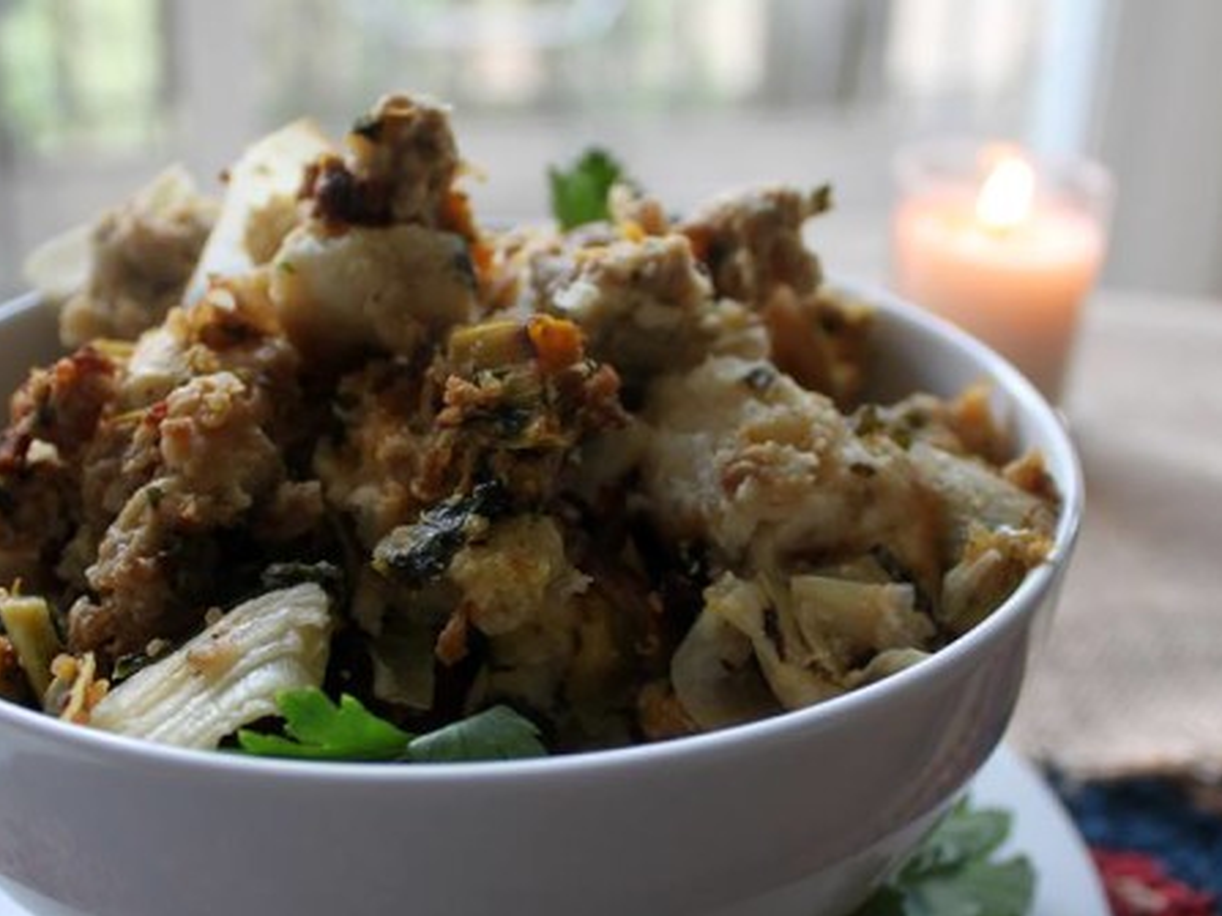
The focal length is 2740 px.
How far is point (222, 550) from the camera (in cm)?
32.7
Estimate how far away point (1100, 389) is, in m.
0.64
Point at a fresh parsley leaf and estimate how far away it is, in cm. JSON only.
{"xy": [326, 731], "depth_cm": 29.6}
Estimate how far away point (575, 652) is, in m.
0.32
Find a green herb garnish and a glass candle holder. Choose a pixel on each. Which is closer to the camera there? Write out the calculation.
Green herb garnish: pixel (384, 736), depth ~ 29.7 cm
Glass candle holder: pixel (1001, 247), depth ~ 64.0 cm
Compare the depths: 29.7 < 64.0
Closer to the camera: green herb garnish
